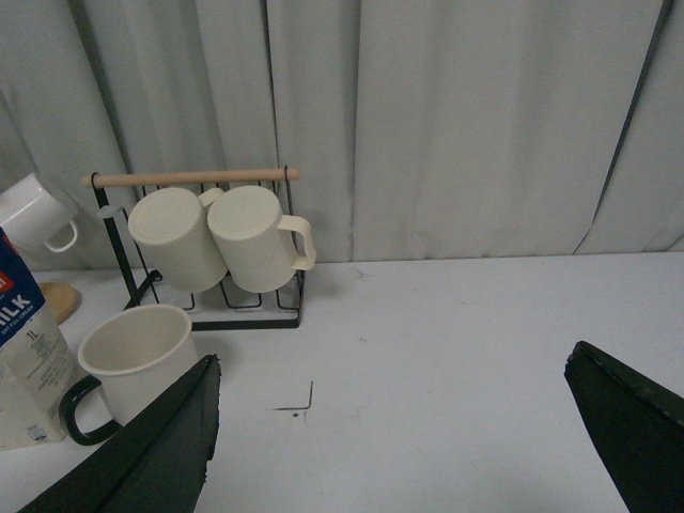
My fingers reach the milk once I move 27 centimeters to the left, 19 centimeters down and 19 centimeters forward.
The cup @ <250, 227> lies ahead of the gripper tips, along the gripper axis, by 31 centimeters.
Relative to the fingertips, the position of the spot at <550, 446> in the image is lower.
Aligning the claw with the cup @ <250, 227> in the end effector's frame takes 10 centimeters to the left and 11 centimeters down.
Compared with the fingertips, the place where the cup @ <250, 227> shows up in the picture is higher.
